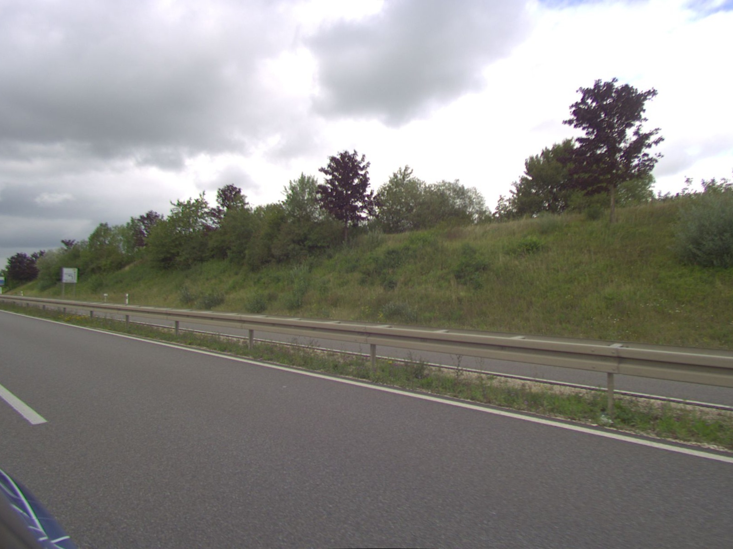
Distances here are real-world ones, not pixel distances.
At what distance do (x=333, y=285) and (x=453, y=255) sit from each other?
8567 mm

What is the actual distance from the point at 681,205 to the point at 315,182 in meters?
29.3

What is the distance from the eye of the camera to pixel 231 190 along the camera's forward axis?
54.1 meters

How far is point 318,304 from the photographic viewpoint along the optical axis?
30071 mm

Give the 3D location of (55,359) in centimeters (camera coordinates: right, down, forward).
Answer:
(-613, 163, 929)

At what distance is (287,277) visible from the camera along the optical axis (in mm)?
35312

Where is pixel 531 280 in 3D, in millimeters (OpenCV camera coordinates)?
(8060, 274, 21976)

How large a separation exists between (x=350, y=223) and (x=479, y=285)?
19.5 metres

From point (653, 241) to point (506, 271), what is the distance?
6.80 meters

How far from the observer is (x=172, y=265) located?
5534cm

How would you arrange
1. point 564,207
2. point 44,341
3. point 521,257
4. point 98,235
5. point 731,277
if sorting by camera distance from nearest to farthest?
1. point 44,341
2. point 731,277
3. point 521,257
4. point 564,207
5. point 98,235

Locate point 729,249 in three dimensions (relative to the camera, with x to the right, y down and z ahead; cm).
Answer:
(1408, -96, 1716)

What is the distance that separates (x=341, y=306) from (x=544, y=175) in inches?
764

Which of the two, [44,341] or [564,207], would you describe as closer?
[44,341]

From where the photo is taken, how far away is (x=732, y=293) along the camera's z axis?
15.8m

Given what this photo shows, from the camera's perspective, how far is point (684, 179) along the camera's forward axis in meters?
27.1

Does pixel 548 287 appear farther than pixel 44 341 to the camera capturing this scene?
Yes

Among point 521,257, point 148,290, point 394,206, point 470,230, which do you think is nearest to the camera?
point 521,257

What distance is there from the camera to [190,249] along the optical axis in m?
54.1

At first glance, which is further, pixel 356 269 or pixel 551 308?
pixel 356 269

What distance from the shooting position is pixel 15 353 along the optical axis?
10.0m

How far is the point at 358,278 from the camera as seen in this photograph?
3133cm

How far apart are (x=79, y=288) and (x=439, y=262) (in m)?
67.9
